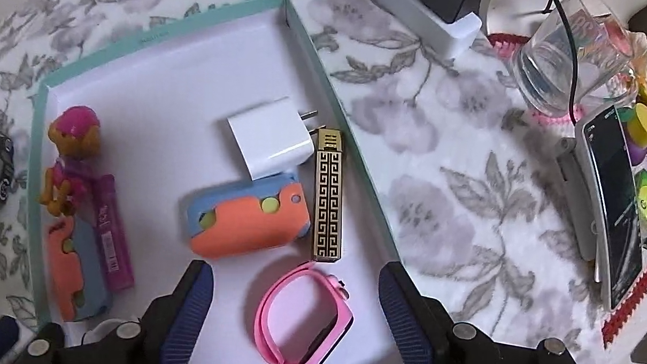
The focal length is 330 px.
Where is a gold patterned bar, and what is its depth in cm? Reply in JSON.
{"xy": [330, 143], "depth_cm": 19.9}
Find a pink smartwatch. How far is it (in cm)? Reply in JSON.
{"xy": [330, 336], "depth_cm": 16.2}
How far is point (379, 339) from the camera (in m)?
0.177
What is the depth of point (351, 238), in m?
0.198
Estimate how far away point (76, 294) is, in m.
0.168
